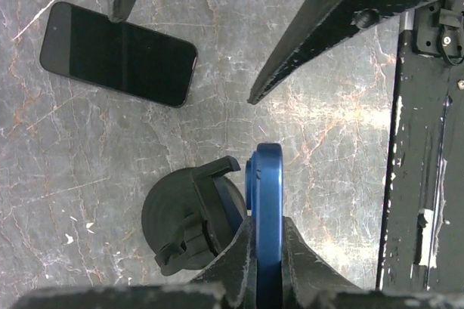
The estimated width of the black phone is 0.070 m.
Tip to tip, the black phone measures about 0.147 m.
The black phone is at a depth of 0.335 m.
